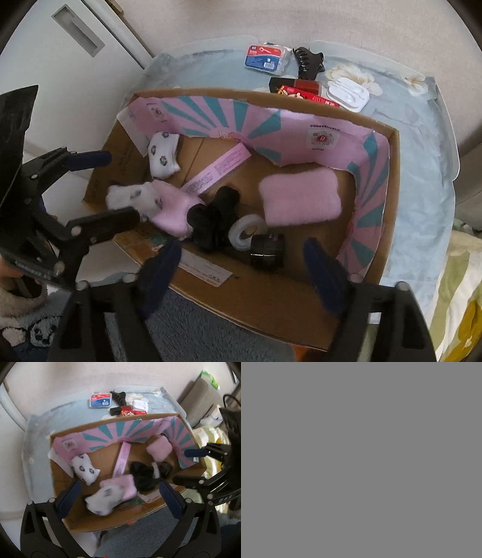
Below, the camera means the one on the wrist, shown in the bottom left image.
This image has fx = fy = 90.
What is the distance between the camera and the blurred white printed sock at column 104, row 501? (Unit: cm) 17.9 cm
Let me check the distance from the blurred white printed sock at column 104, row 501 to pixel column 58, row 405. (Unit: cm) 39.4 cm
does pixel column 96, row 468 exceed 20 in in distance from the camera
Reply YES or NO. NO
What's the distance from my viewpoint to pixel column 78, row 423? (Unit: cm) 25.8 cm
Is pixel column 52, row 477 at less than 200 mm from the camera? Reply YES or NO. YES
